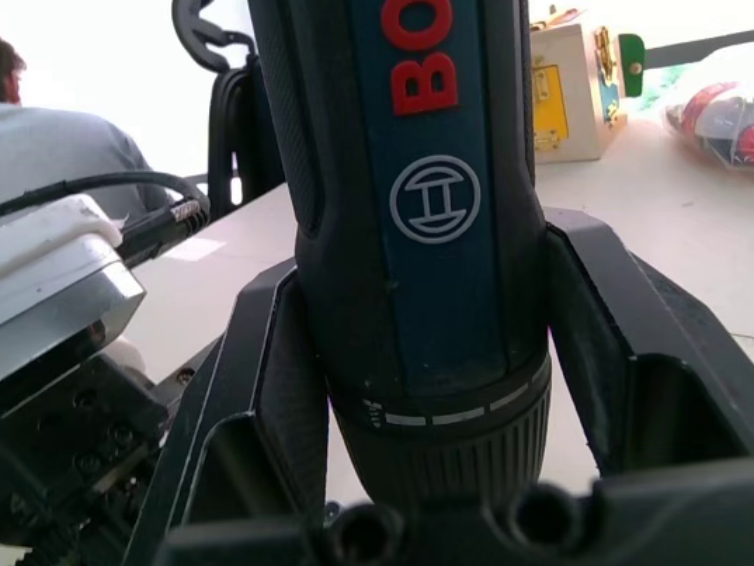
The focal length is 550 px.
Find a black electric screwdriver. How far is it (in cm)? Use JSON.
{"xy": [389, 3], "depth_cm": 5.9}
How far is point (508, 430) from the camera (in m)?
0.08
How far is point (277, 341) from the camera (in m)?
0.07
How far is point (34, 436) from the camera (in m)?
0.13
